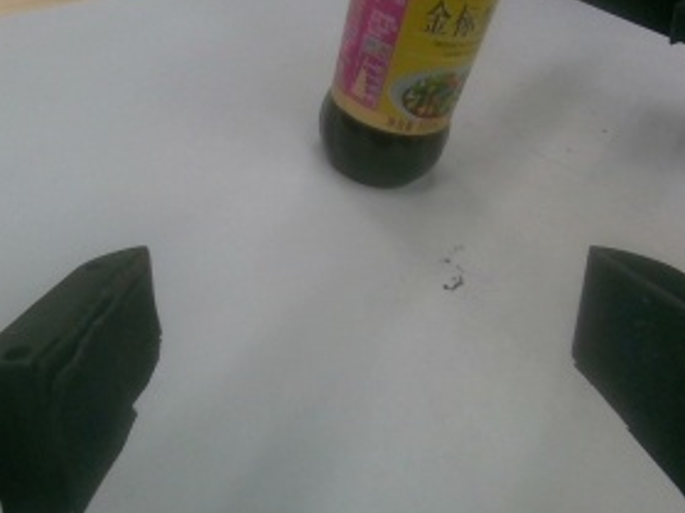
Comparing the spot at column 386, row 472 with the spot at column 484, row 271, the nearer to the camera is the spot at column 386, row 472.
Comparing the spot at column 389, row 74 with the spot at column 438, row 501, the nearer to the camera is the spot at column 438, row 501.
Comparing the spot at column 158, row 177 with the spot at column 521, row 77, the nearer to the camera is the spot at column 158, row 177.
The spot at column 551, row 204 appears at a camera distance of 29 cm.
The 3D distance between the spot at column 158, row 177 and the spot at column 551, row 204 comes to 21 cm.
The actual distance between the spot at column 389, row 74 and the spot at column 386, row 472 is close to 15 cm.
Taking depth into account, the spot at column 484, row 271 and the spot at column 438, row 501 are 11 cm apart.
